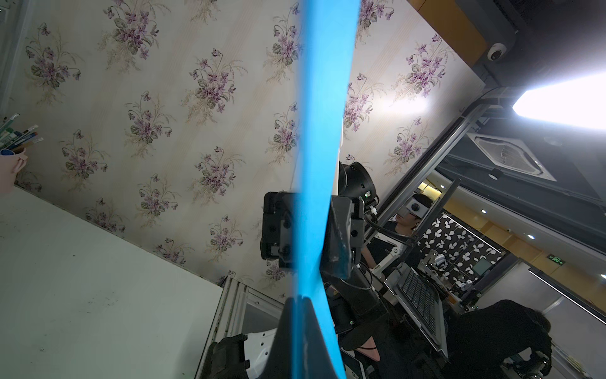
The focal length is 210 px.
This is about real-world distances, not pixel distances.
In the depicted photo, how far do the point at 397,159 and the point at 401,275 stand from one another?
34.8 cm

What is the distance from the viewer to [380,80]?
1.934 ft

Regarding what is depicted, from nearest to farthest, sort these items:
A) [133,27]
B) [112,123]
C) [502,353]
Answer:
[133,27] < [112,123] < [502,353]

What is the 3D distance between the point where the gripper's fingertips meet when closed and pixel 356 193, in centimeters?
22.6

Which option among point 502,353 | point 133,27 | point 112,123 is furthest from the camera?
point 502,353

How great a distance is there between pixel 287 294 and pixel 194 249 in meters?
0.374

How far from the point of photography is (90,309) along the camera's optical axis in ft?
1.500

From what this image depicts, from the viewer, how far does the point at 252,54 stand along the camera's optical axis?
554 mm

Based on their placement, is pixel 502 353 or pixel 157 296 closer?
pixel 157 296

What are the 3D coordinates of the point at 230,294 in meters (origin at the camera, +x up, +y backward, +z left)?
(-0.333, -0.703, 0.228)

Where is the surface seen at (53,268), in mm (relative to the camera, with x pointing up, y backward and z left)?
(-170, -471, 545)

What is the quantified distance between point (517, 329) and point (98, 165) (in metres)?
2.430

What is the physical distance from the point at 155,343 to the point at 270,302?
38.3 centimetres

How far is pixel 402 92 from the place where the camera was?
1.971ft

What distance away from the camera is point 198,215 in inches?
26.91

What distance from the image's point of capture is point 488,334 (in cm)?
148.4

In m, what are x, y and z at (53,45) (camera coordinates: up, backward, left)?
(0.319, -0.511, 0.592)

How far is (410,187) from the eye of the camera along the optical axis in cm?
66.0

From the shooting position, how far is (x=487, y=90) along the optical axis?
590 millimetres

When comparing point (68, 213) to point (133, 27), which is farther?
point (68, 213)

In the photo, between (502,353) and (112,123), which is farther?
(502,353)

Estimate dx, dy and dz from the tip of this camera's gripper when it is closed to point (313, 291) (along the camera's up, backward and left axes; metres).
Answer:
(-0.002, -0.019, -0.008)

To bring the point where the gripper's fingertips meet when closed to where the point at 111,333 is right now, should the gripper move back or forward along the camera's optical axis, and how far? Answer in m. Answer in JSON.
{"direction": "forward", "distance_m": 0.352}

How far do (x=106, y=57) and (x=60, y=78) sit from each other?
12.9 centimetres

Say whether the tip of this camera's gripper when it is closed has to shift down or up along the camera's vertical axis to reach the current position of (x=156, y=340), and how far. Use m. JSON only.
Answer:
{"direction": "down", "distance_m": 0.280}

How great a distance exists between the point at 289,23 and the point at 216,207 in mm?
529

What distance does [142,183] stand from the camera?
63.6 cm
